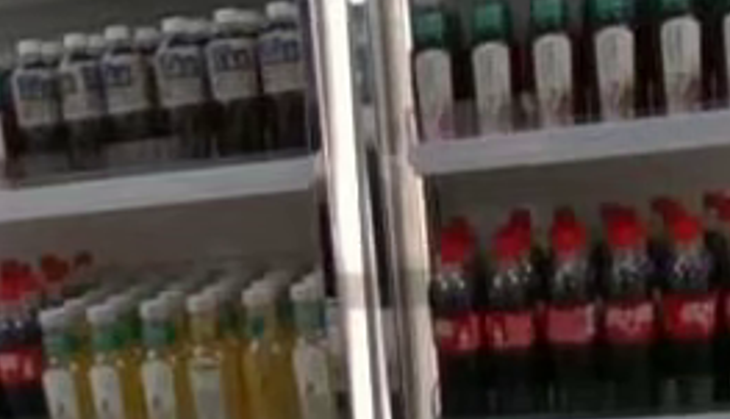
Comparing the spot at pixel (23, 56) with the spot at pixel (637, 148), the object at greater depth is the spot at pixel (23, 56).
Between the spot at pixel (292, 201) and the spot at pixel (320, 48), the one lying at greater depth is the spot at pixel (292, 201).
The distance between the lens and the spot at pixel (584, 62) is 1159 mm.
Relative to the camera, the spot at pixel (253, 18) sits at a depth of 1232 mm.
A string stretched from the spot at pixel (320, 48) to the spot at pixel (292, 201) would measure 495 mm.
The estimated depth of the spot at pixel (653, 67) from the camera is 1139 mm.
